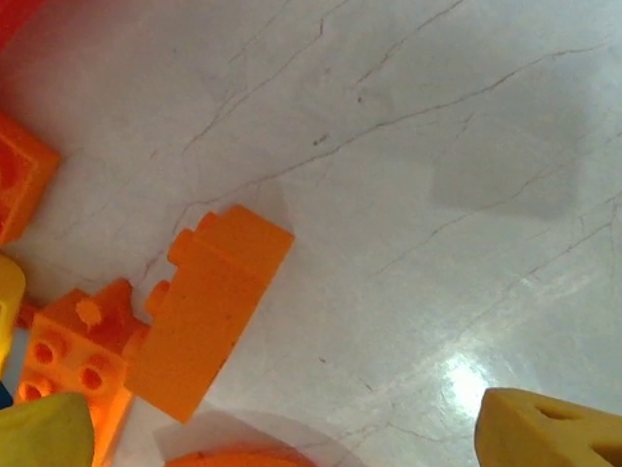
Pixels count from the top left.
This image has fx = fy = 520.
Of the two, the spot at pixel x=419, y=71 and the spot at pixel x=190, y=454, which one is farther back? spot at pixel x=190, y=454
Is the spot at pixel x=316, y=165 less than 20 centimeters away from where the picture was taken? Yep.
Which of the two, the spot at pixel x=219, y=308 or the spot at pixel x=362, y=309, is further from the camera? spot at pixel x=362, y=309
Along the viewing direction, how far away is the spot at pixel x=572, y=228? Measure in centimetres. 13.1
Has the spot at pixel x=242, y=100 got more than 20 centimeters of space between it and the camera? Nope.
